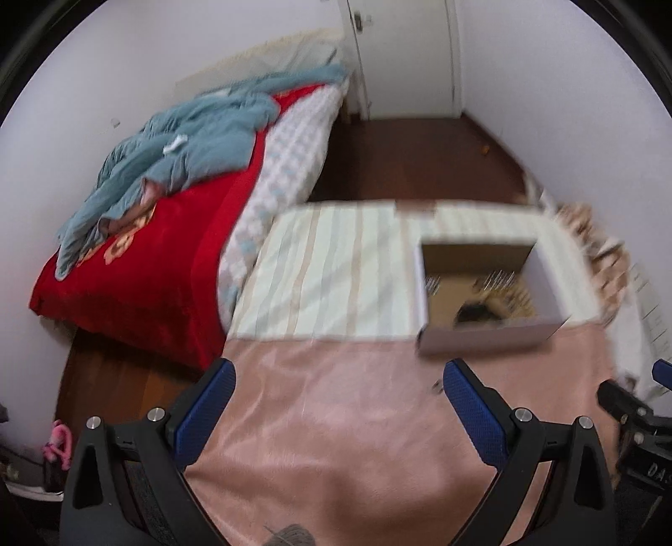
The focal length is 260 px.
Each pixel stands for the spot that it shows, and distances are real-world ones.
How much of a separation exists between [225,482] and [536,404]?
0.381 meters

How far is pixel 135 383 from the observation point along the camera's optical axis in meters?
0.792

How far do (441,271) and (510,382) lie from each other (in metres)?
0.178

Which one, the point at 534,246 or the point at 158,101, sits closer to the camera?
the point at 534,246

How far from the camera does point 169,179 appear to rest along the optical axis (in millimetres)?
581

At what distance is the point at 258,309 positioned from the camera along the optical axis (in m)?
0.361

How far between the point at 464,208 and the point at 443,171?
107.2 centimetres

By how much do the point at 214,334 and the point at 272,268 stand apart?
157mm

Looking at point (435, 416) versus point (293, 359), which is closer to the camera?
point (435, 416)

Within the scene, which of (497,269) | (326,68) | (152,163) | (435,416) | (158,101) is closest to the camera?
(435,416)

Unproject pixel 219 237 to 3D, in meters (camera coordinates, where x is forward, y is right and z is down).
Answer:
(0.408, -0.206, -0.082)

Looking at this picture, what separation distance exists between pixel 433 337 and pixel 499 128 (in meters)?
1.812

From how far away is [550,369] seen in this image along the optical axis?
0.231 meters

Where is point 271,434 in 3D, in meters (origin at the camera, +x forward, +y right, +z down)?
(0.254, -0.077, 0.172)

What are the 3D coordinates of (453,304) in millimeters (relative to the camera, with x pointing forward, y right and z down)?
(316, 153, 25)

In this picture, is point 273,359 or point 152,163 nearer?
point 273,359

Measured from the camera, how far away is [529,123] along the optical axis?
89.8 centimetres

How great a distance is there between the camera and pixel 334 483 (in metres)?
0.214

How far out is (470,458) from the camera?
0.662 feet

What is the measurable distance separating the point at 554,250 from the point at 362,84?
2.141m

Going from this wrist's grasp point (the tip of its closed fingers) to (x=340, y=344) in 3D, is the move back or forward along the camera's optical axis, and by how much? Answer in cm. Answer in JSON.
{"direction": "forward", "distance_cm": 18.1}

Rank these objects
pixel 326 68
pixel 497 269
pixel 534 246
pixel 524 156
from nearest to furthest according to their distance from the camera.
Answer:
pixel 534 246, pixel 497 269, pixel 524 156, pixel 326 68

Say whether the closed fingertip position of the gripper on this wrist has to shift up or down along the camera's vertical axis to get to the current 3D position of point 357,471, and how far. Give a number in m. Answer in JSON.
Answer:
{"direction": "down", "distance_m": 0.161}

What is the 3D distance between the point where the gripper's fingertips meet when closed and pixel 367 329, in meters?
0.193

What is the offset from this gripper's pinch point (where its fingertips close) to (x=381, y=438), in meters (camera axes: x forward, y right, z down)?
(0.107, 0.047, 0.128)

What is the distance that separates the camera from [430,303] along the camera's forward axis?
32.3cm

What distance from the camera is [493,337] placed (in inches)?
9.42
